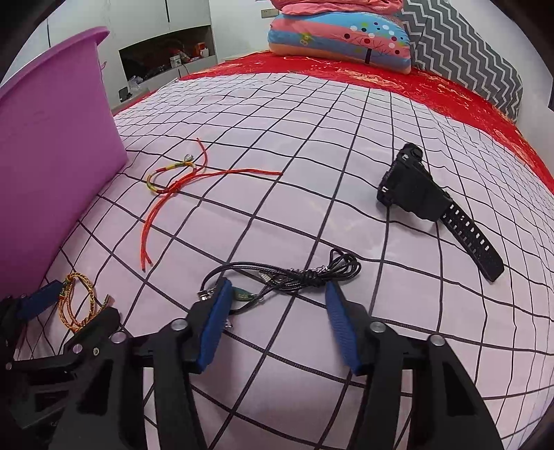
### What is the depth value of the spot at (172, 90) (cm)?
That's 43.4 centimeters.

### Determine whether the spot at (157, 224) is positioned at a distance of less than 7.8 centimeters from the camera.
nope

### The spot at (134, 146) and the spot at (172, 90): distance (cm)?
approx 35.6 centimeters

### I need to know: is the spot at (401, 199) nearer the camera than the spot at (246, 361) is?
nope

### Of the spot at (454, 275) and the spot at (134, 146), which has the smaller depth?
Looks like the spot at (454, 275).

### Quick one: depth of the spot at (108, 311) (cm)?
Somewhere near 10.0 centimeters.

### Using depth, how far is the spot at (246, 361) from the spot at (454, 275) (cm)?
About 14.8 centimeters.

